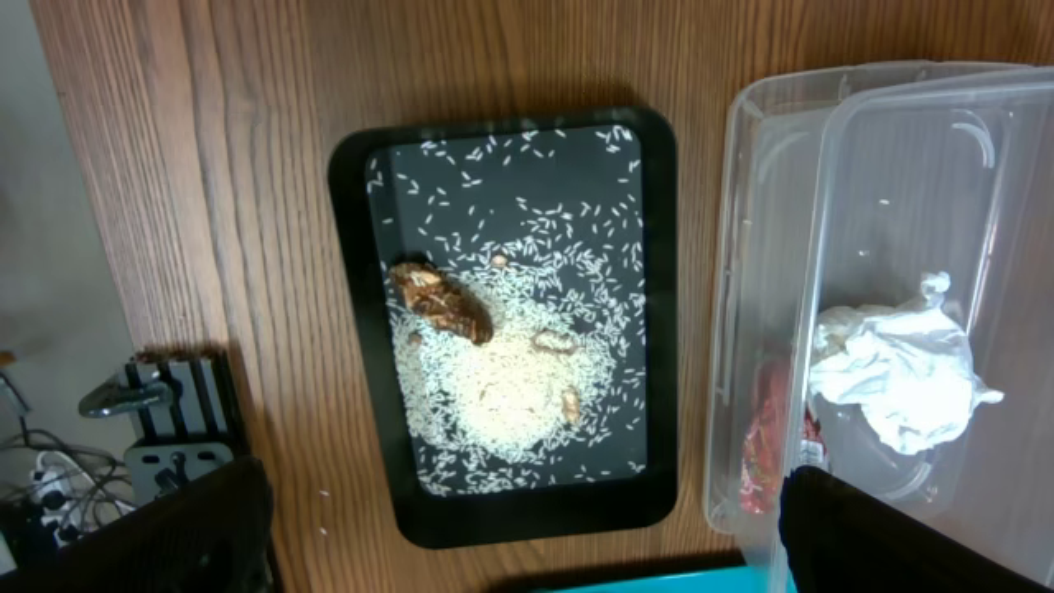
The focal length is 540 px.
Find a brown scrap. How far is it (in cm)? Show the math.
Position in the image: (440, 302)
Endpoints: (392, 268), (489, 336)
Apparent span = √((489 - 392)² + (336 - 268)²) = 118 px
Real span ≈ 7.4 cm
Distance from the camera = focal length × real span / apparent span = 540 × 7.4 / 118 = 33.9 cm
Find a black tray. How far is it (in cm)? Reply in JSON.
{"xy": [620, 503], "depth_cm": 39.3}
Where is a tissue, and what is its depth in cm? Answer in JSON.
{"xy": [891, 353], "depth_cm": 31.0}
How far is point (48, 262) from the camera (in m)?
1.006
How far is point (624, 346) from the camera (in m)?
0.358
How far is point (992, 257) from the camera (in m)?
0.347
